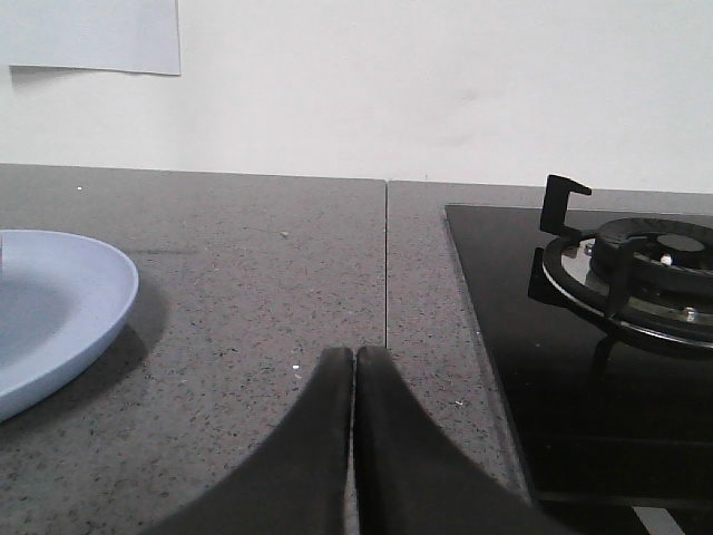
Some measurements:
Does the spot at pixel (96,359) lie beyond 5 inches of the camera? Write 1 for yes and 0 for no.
1
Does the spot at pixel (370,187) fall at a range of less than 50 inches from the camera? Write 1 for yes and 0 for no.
1
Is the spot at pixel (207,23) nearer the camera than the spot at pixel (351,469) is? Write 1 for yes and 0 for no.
0
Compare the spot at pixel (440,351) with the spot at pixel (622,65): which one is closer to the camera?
the spot at pixel (440,351)
